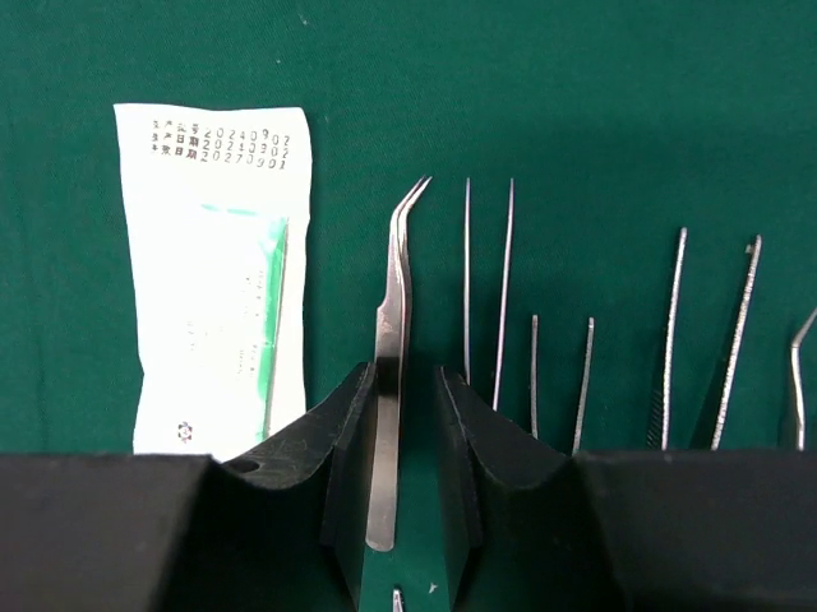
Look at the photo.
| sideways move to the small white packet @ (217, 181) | Left 5 centimetres. |
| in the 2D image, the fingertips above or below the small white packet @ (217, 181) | Below. |
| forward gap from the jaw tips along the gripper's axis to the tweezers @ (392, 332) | 1 centimetre. |
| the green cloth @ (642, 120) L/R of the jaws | Right. |
